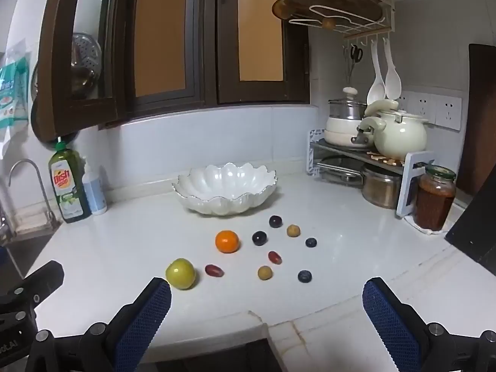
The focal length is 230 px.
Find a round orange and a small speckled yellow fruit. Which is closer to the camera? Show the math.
Round orange: pixel (226, 240), depth ≈ 42.2 cm
Small speckled yellow fruit: pixel (180, 274), depth ≈ 32.6 cm
Comparison: 32.6 < 42.2
Answer: small speckled yellow fruit
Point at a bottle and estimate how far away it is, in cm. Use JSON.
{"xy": [92, 185], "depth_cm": 55.0}
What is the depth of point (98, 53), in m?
0.444
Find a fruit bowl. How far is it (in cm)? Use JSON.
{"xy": [212, 190], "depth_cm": 69.5}
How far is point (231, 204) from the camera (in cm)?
51.8
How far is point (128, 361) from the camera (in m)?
0.060
